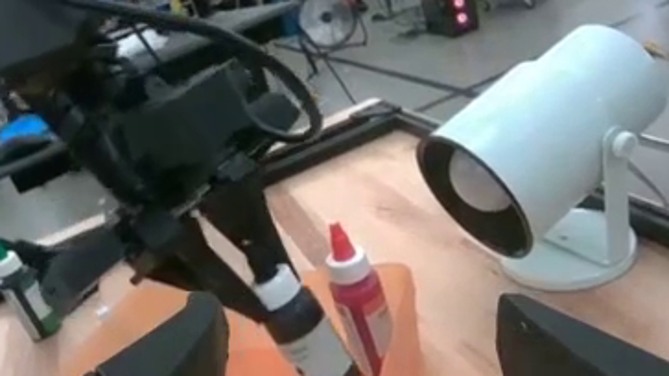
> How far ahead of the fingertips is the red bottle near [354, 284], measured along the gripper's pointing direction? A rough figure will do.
Approximately 25 cm.
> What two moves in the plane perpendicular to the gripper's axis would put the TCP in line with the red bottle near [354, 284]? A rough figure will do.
Right by 2 cm and down by 12 cm.
